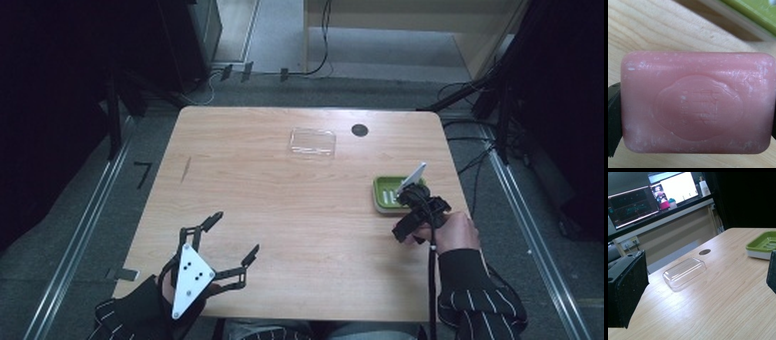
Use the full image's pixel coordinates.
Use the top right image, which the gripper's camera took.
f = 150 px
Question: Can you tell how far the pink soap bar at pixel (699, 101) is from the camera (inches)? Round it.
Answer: 3 in

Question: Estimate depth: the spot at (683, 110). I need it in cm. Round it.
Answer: 7 cm

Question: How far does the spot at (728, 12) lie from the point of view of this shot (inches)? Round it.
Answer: 5 in

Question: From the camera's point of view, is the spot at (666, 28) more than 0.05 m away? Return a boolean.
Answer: true

